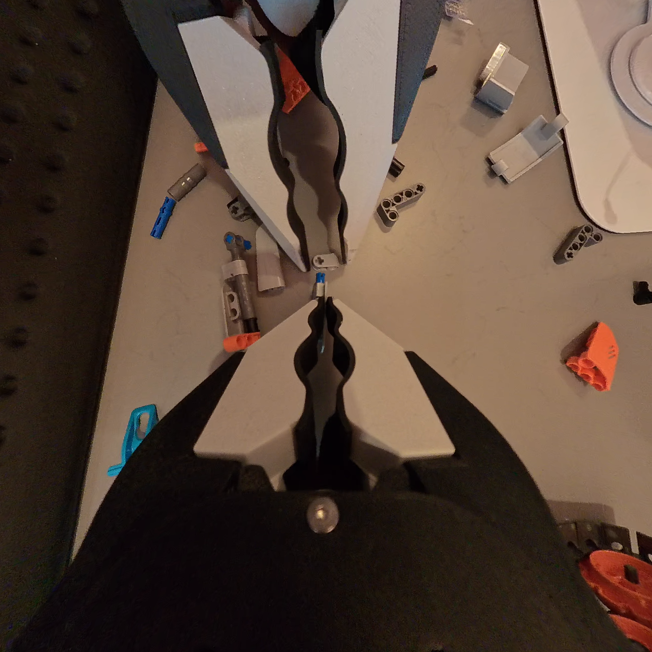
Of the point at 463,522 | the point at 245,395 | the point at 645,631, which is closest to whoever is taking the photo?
the point at 463,522

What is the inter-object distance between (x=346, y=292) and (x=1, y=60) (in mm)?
208

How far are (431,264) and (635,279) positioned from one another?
0.473 feet

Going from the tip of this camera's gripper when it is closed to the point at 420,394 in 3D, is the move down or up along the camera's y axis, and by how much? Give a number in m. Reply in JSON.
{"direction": "down", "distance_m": 0.035}

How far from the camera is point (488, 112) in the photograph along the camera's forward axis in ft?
0.62

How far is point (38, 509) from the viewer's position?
0.12 m

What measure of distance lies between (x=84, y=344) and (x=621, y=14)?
1.398ft

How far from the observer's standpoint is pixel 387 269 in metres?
0.17

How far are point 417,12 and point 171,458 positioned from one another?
140 millimetres

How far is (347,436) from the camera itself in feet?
0.24

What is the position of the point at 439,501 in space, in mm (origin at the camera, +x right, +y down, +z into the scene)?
(21, 33, 52)

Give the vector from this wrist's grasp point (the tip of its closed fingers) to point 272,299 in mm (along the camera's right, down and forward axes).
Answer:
(-32, -1, 7)

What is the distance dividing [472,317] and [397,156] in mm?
115

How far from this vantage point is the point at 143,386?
14.7 cm

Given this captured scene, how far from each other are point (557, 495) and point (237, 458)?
200mm

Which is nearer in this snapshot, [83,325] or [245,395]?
[245,395]

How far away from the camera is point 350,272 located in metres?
0.17

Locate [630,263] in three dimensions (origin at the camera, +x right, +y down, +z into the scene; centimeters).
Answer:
(20.8, -4.3, 18.7)

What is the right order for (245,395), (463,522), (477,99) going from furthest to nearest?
(477,99) > (245,395) > (463,522)

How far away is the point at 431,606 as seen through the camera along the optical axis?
0.130 ft

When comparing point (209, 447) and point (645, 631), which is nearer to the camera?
point (209, 447)

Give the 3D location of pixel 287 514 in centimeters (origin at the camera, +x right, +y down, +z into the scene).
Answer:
(-0.7, 3.4, 4.9)

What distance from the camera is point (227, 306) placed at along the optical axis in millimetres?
147

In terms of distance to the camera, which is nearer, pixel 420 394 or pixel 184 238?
pixel 420 394

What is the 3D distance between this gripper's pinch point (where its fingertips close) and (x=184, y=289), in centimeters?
8.1

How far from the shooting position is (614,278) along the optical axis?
0.18m

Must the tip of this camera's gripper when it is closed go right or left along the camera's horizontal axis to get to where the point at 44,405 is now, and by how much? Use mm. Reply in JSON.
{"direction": "left", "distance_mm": 129}
